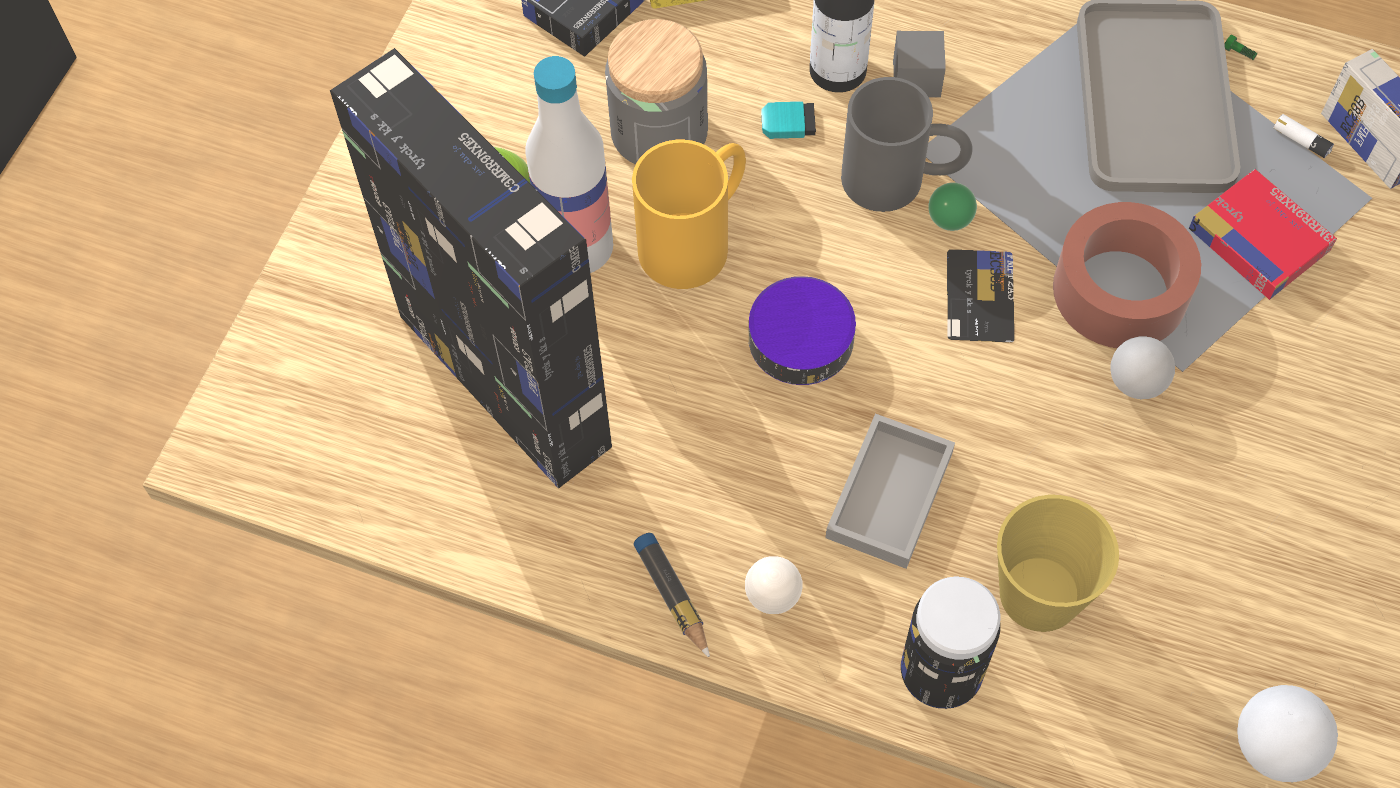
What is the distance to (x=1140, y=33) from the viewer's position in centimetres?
161.4

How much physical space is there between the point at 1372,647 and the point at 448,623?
1053 mm

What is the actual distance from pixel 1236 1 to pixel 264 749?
1575mm

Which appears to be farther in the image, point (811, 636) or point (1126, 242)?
point (1126, 242)

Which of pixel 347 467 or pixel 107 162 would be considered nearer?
pixel 347 467

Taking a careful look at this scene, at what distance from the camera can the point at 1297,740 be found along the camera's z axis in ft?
4.108

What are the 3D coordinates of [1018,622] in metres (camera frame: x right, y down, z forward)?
(0.237, 0.170, 1.357)

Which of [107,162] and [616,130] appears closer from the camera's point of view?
[616,130]

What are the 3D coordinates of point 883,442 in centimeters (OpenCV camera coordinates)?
(14.4, 3.8, 143.0)

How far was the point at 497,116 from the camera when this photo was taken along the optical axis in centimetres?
158.5

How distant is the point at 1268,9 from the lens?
2.447 meters

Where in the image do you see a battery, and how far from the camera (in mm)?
(1303, 136), 1548 mm

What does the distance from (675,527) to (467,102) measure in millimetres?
444

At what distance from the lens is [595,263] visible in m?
1.501

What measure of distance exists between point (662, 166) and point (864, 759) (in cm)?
79.8

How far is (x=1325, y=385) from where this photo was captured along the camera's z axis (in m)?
1.452

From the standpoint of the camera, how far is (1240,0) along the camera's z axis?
8.052 ft

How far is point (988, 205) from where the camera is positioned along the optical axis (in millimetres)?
1535

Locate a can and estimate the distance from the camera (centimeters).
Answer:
(801,330), 144.1 centimeters
